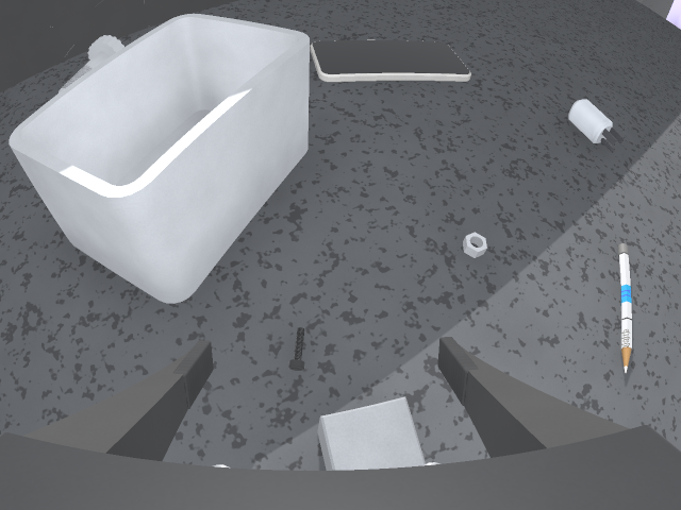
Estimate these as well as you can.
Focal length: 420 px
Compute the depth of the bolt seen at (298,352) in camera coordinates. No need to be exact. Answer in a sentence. The bolt seen at (298,352) has a depth from the camera of 19 cm.
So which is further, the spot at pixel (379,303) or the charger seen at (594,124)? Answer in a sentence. Between the spot at pixel (379,303) and the charger seen at (594,124), the more distant from the lens is the charger seen at (594,124).
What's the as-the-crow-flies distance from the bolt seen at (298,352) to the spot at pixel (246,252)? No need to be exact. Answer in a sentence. Measured point to point, the bolt seen at (298,352) and the spot at pixel (246,252) are 7 cm apart.
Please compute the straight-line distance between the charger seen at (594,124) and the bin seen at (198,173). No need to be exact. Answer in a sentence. distance from the charger seen at (594,124) to the bin seen at (198,173) is roughly 33 cm
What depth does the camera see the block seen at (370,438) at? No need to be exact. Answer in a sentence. The distance from the camera to the block seen at (370,438) is 15 cm.
